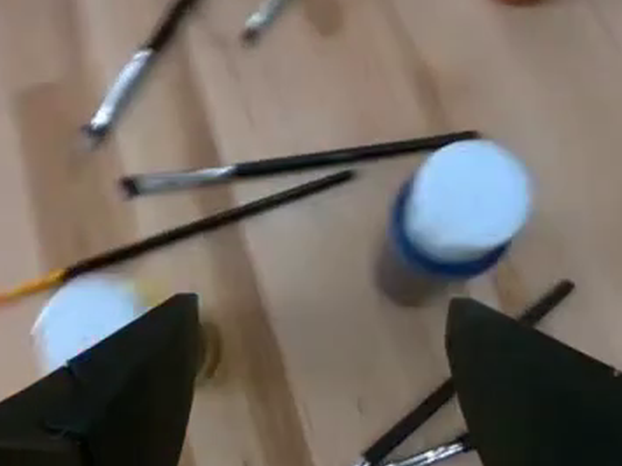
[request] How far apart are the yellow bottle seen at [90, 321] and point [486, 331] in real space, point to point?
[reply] 3.6 inches
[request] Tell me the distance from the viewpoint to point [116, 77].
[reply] 10.2 inches
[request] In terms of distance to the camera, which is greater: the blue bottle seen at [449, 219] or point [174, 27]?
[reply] point [174, 27]
